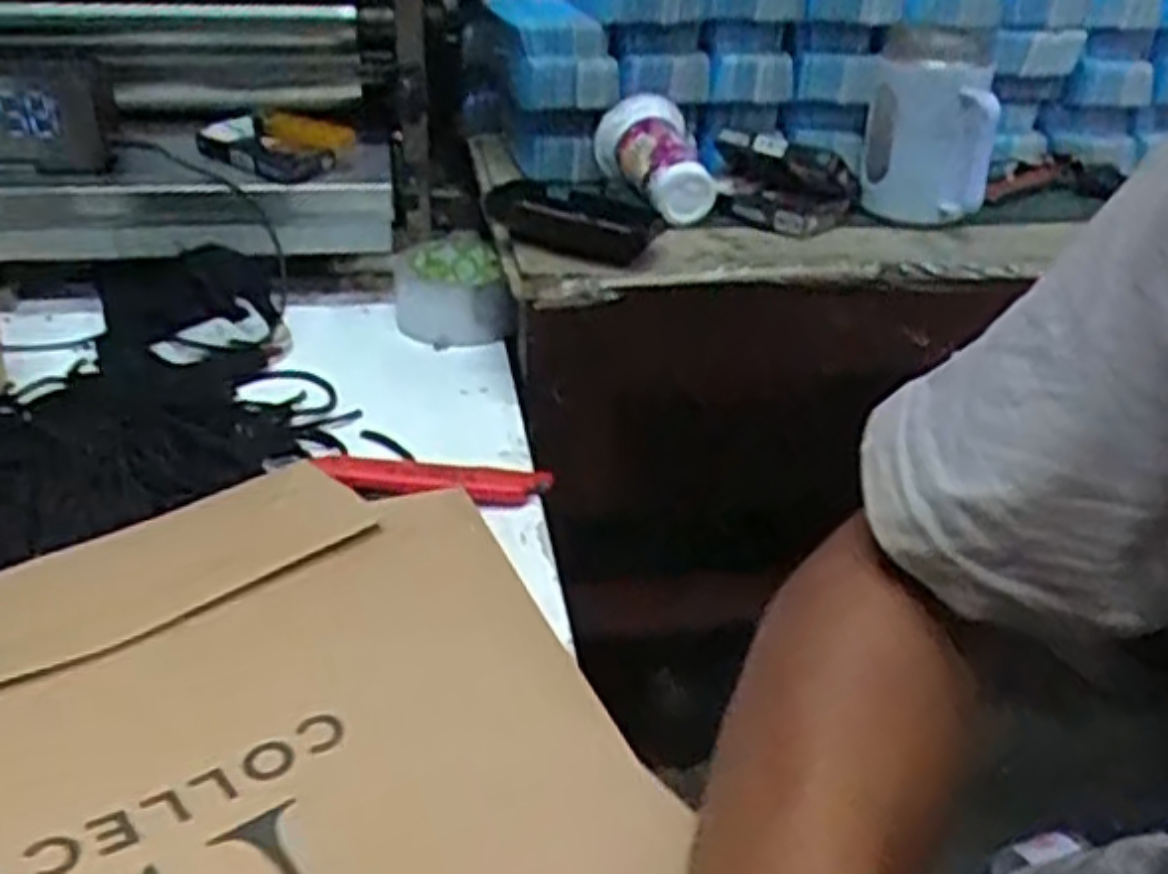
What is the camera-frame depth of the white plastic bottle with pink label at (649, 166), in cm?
83.2
